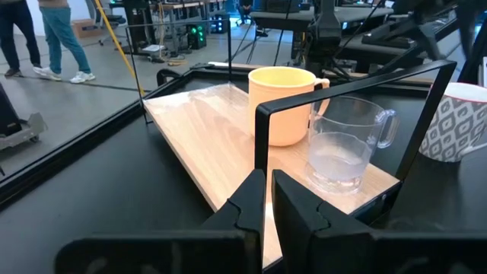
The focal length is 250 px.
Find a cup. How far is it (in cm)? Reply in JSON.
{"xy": [347, 126], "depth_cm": 23.0}
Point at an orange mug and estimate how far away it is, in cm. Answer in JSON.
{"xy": [290, 129], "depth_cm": 32.3}
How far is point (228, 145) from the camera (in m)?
0.353
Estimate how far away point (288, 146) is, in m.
0.344
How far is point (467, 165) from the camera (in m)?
0.382
